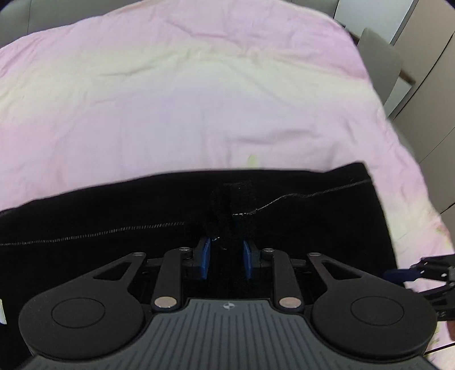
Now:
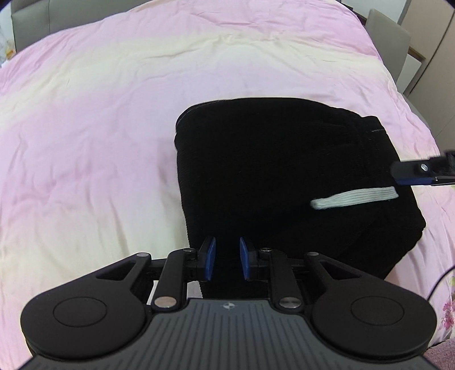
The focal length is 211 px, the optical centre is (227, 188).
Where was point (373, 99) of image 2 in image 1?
[360, 134]
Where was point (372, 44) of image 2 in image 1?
[363, 66]
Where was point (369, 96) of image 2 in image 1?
[355, 129]
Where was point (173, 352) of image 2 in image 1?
on the gripper
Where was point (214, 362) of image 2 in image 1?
on the gripper
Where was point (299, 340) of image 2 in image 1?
on the gripper
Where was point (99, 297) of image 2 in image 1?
on the gripper
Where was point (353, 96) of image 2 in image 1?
[336, 129]
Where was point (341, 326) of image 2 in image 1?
on the gripper
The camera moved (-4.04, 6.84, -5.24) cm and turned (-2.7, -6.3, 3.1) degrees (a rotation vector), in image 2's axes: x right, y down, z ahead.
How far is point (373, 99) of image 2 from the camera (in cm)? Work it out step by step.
In image 1: (360, 134)
Lens distortion: too large to triangulate
Estimated depth ≈ 42.0 cm
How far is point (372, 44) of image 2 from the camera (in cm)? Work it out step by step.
In image 1: (363, 66)
Lens distortion: too large to triangulate
Estimated depth ≈ 57.5 cm
